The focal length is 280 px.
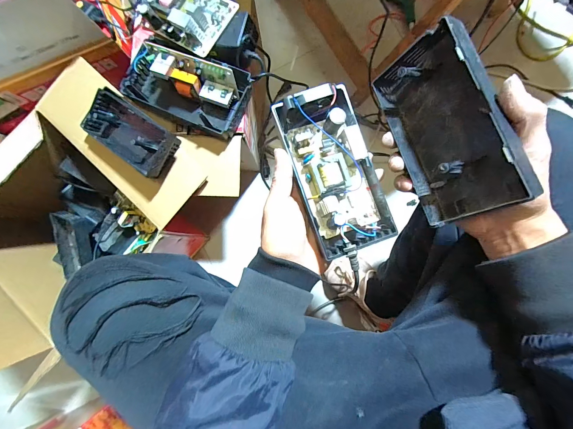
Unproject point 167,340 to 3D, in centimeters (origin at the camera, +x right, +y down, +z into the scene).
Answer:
(-11.7, 12.3, 27.4)

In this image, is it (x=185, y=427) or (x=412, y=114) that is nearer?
(x=185, y=427)

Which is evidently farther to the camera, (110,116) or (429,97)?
(110,116)

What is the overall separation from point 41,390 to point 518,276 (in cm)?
116.0

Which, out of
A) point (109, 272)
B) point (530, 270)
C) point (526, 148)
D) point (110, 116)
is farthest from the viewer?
point (110, 116)

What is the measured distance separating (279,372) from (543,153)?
0.952 feet

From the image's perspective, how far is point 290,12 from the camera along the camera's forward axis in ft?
2.787

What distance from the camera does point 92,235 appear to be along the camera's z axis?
63.7cm

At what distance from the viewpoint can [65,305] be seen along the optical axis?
265mm

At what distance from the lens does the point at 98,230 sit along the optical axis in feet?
2.153

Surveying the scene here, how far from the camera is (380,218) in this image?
1.003 ft

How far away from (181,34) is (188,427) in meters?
0.576

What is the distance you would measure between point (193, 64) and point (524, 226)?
0.512 metres

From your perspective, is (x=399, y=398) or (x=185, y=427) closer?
(x=185, y=427)

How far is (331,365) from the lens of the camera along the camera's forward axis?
12.47 inches

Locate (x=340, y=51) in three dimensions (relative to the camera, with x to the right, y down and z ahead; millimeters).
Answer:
(142, -426, 732)

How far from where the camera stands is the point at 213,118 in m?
0.537

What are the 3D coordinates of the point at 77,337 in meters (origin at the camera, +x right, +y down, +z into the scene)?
(-0.191, 0.113, 0.255)

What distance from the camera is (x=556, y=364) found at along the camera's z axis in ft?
0.774

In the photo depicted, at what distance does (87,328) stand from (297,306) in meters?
0.196

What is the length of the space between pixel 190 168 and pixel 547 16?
106.3cm

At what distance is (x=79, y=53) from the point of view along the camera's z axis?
548 millimetres

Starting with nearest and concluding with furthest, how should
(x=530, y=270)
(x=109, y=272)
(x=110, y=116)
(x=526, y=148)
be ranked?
1. (x=526, y=148)
2. (x=530, y=270)
3. (x=109, y=272)
4. (x=110, y=116)
